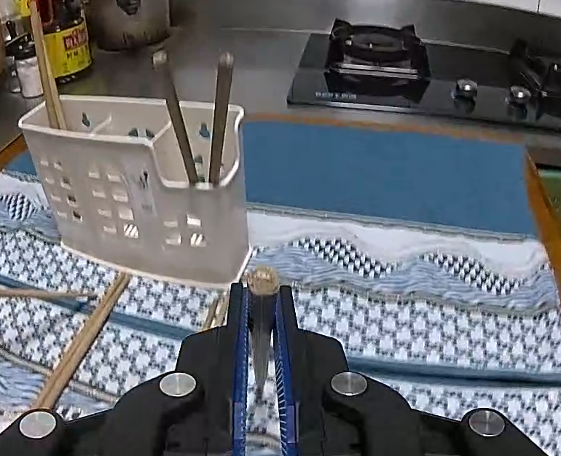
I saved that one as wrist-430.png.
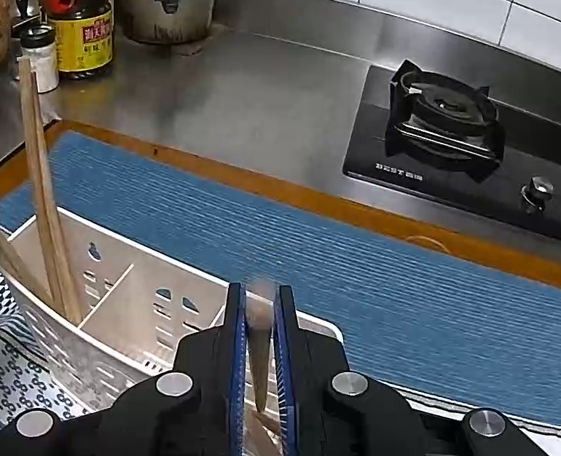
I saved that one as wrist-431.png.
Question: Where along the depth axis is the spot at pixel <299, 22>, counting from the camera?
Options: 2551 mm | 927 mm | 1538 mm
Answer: 927 mm

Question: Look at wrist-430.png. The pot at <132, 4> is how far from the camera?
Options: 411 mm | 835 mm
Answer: 835 mm

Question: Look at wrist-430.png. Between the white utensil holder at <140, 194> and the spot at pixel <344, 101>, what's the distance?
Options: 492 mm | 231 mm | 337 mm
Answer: 492 mm

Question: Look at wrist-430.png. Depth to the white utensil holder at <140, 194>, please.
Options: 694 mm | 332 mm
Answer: 332 mm

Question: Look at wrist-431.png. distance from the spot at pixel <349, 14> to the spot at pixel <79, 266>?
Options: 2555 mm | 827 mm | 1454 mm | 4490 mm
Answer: 827 mm

